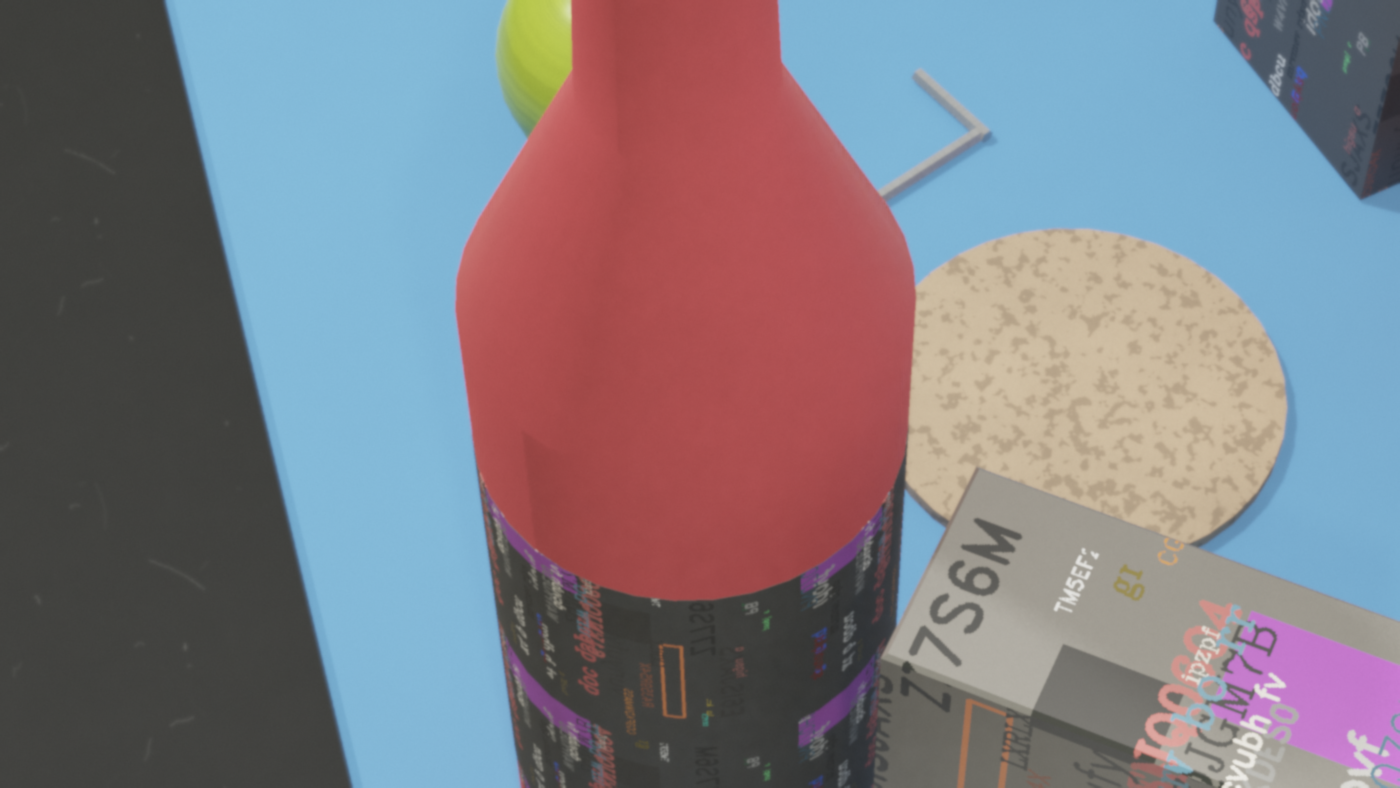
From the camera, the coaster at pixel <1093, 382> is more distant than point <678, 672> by eighteen centimetres.
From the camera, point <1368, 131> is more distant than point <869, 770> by thirteen centimetres.
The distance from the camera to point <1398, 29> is seventy-one centimetres.
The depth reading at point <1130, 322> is seventy-four centimetres.
